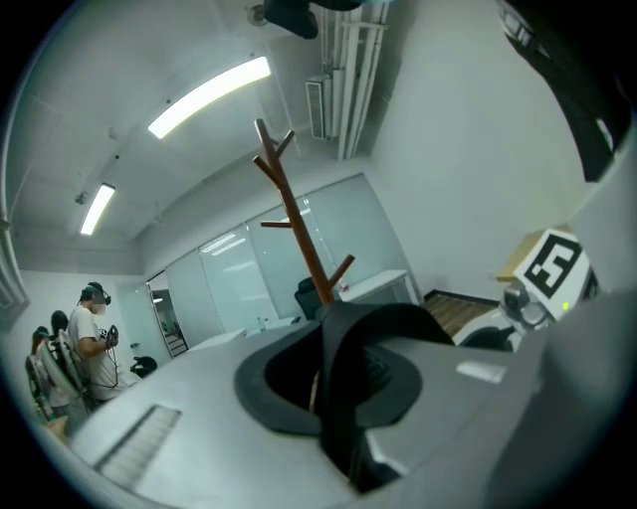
**how far away is the spot at pixel (275, 317) from the camera in this shot
(Unit: m)**
2.15

**how far away is the spot at pixel (297, 249) from the camera in this shot
(Unit: m)**
2.26

**how far away is the spot at pixel (195, 246) from the camera in this shot
(Unit: m)**
2.28

